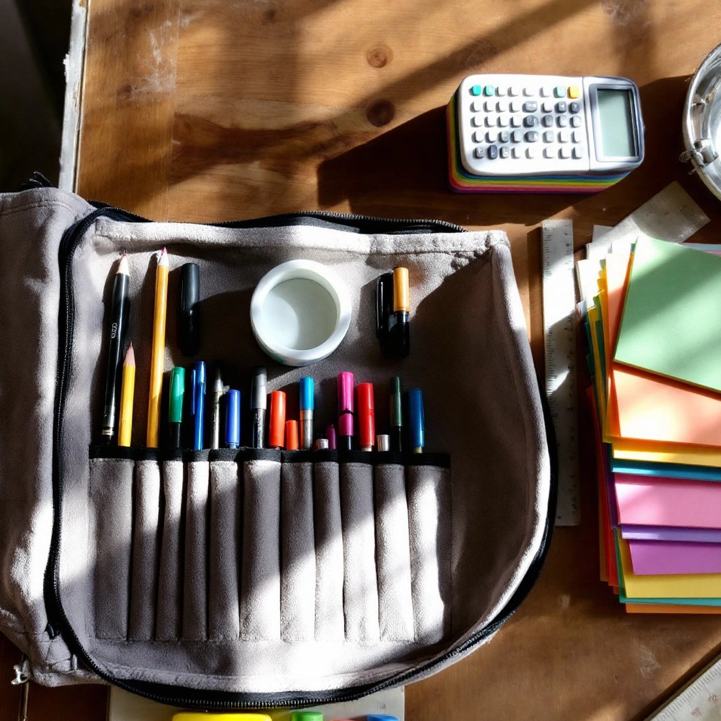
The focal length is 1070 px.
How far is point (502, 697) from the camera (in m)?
0.76
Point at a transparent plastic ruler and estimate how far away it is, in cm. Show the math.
Position in the image: (561, 359)
Edge pixels: (556, 221), (569, 523)
Size in the image = sqrt((569 - 556)**2 + (523 - 221)**2) = 302 px
Real size ~ 22.7 cm
Depth = focal length * real size / size in the image = 1070 * 22.7 / 302 = 80.4 cm
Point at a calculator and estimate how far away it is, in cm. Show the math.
Position in the image: (544, 132)
Edge pixels: (450, 136), (644, 128)
Size in the image = sqrt((644 - 450)**2 + (136 - 128)**2) = 194 px
Real size ~ 14.3 cm
Depth = focal length * real size / size in the image = 1070 * 14.3 / 194 = 78.9 cm
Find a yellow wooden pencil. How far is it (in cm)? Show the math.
Position in the image: (159, 349)
Edge pixels: (153, 445), (164, 247)
Size in the image = sqrt((164 - 153)**2 + (445 - 247)**2) = 198 px
Real size ~ 13.9 cm
Depth = focal length * real size / size in the image = 1070 * 13.9 / 198 = 75.1 cm
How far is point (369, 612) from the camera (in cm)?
73.0
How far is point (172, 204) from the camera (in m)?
0.81
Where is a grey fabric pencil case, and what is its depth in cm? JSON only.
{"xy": [228, 516], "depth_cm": 72.7}
